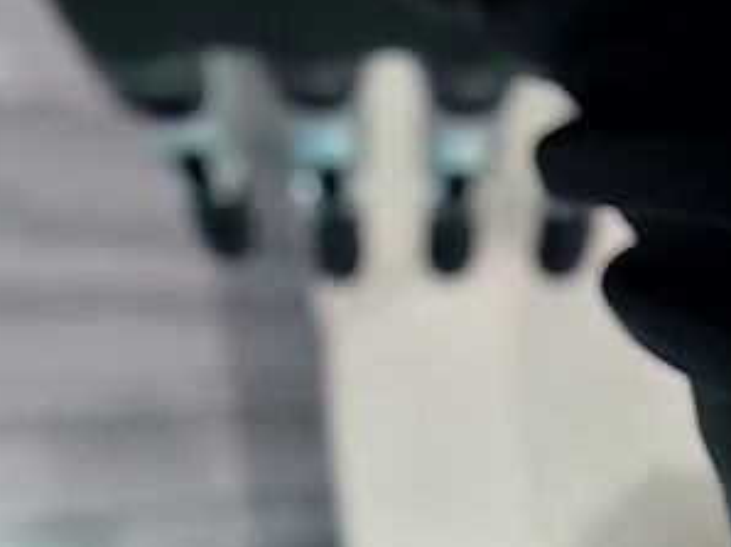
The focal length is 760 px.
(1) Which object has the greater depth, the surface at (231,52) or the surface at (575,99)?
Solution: The surface at (231,52)
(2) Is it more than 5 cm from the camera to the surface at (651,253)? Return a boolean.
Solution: True
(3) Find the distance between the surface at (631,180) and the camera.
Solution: ~7.5 cm
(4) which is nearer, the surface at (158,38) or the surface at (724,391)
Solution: The surface at (724,391)
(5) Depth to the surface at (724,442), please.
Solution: ~9.1 cm
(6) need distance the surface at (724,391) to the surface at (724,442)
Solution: ~1.6 cm
